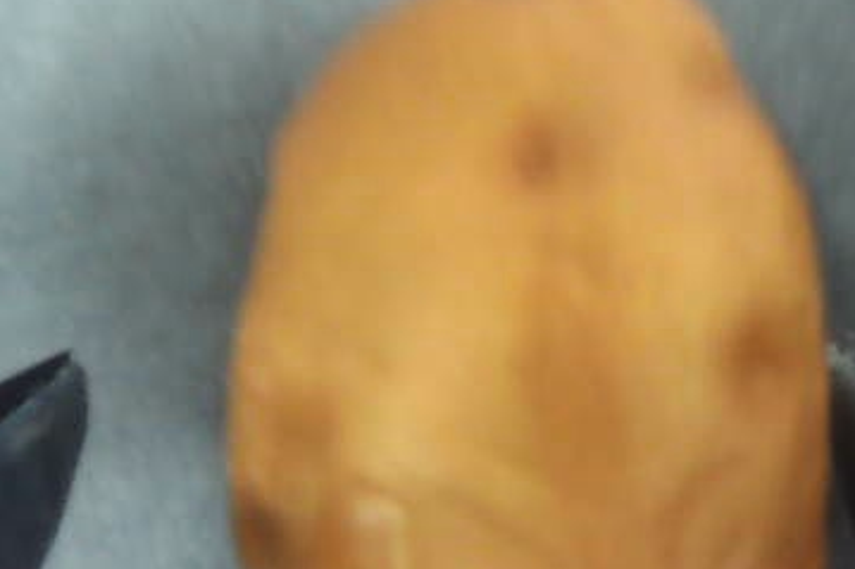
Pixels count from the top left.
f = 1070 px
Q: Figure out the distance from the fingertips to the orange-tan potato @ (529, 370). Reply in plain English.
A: The straight-line distance between the gripper tips and the orange-tan potato @ (529, 370) is 45 mm.
